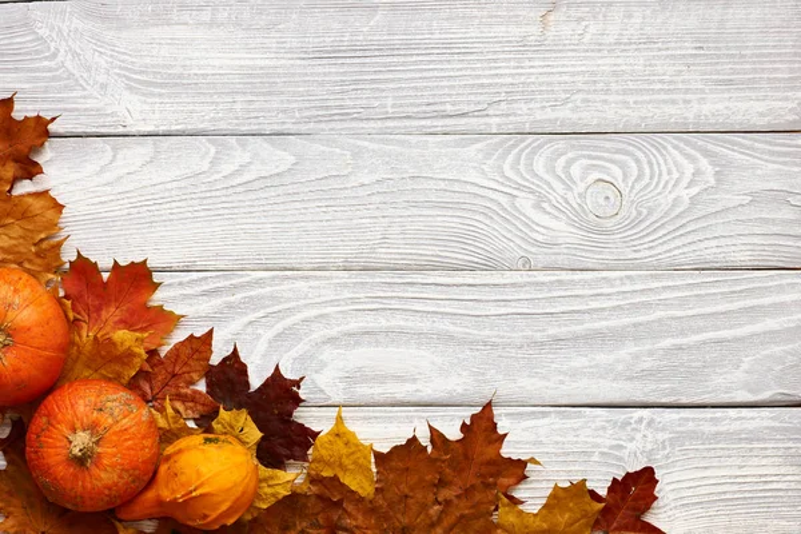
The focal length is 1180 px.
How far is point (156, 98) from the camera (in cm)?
100.5
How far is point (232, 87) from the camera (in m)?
1.006
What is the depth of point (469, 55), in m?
1.008
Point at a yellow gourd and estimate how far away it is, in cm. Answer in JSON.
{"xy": [199, 483], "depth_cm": 89.7}
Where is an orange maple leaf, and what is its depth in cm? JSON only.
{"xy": [111, 321], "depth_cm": 96.4}
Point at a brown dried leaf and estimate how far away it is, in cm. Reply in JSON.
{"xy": [178, 377], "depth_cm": 97.0}
